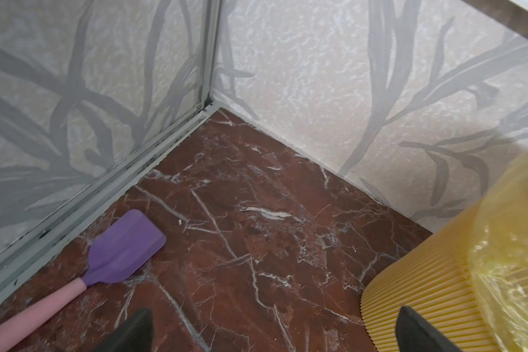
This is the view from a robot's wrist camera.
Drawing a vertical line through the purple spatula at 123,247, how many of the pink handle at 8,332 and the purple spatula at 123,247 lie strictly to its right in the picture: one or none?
none

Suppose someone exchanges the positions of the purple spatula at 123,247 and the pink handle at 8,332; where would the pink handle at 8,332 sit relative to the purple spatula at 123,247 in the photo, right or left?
right

